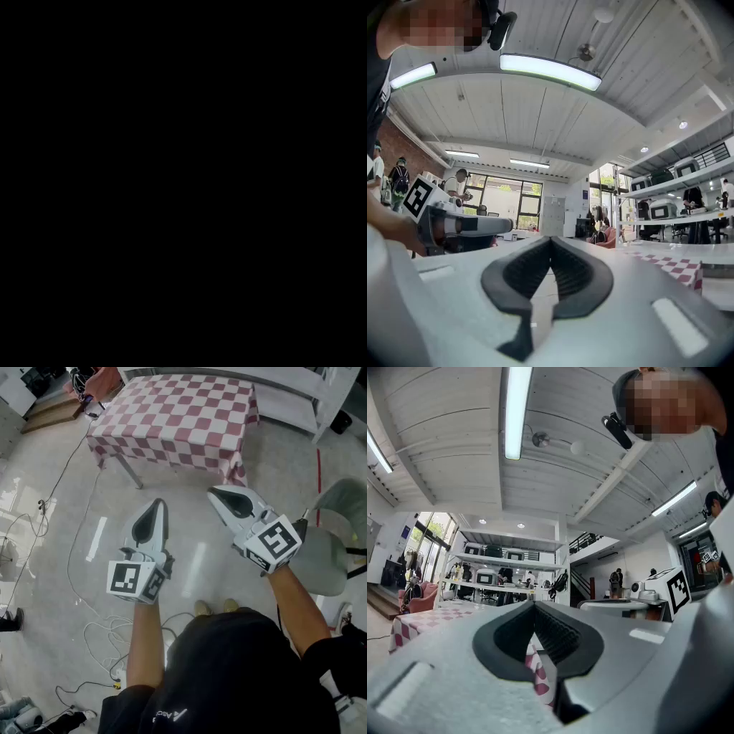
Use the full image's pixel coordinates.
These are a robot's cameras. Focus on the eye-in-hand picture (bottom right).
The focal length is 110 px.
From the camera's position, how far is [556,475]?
67.43 inches

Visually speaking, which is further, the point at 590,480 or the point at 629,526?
the point at 629,526

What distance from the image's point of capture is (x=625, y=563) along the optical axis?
14.351ft

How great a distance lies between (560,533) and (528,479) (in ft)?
4.445

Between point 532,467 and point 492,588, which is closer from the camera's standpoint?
point 492,588

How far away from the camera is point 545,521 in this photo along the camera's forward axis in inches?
104.75

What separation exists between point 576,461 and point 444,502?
317.9 cm

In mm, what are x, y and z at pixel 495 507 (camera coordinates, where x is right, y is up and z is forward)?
(-1288, 1052, 2265)

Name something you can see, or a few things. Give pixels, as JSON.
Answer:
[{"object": "tablecloth", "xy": [426, 620]}, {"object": "pink armchair", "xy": [417, 601]}]

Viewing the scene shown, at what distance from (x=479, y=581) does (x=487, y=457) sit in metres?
2.003

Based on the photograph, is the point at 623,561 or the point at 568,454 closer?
the point at 568,454

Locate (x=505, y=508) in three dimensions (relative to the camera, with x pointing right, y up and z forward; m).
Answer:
(-1.039, 1.004, 2.311)

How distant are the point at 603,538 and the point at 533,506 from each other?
3491mm

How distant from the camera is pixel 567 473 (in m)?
1.682

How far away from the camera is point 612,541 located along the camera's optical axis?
416.0cm

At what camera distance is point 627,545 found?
4.384 m

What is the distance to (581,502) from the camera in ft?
7.848

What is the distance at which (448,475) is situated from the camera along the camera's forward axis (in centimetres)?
128.9
